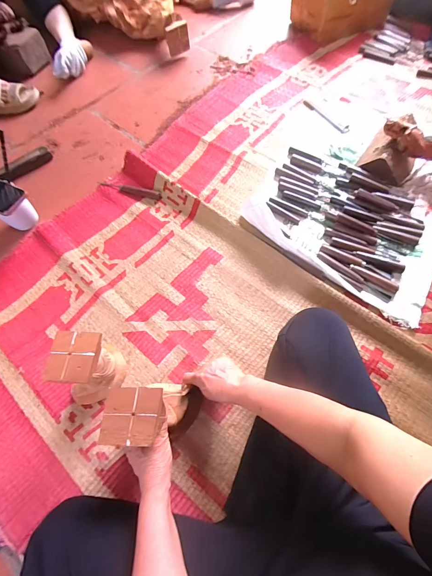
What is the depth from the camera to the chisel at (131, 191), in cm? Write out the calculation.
Edge pixels: (100, 184), (162, 197)
Actual span across the view ≈ 17.5 cm
Span in the image = √((162 - 100)² + (197 - 184)²) = 63 px
Focal length ≈ 290 px
Depth = focal length · actual span / span in the image = 290 · 17.5 / 63 = 80.6 cm
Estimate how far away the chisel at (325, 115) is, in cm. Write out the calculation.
Edge pixels: (302, 101), (348, 131)
Actual span across the view ≈ 17.5 cm
Span in the image = √((348 - 302)² + (131 - 101)²) = 55 px
Depth = focal length · actual span / span in the image = 290 · 17.5 / 55 = 92.3 cm
